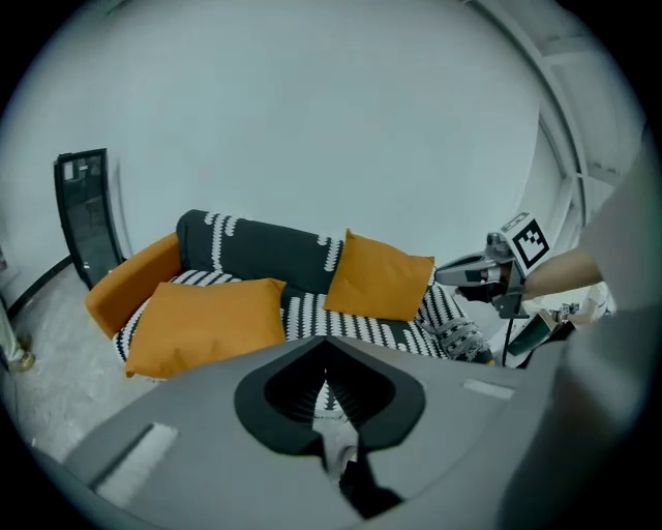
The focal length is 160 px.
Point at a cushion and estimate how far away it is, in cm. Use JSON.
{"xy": [240, 247], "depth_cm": 70.9}
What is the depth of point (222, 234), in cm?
68.2
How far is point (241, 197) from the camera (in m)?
0.679
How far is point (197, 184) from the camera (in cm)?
61.8
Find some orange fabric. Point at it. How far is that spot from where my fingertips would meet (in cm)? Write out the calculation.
Where the fingertips would meet: pixel (340, 335), depth ≈ 11.0 cm
Orange fabric: pixel (378, 281), depth ≈ 72.0 cm
Ahead = object depth - fingertip depth = 72.0 - 11.0 = 61.0 cm
Right of the fingertips ≈ 22.3 cm
Down from the fingertips ≈ 2.7 cm
Distance = √(ahead² + right² + down²) = √(61.0² + 22.3² + 2.7²) = 65.0 cm
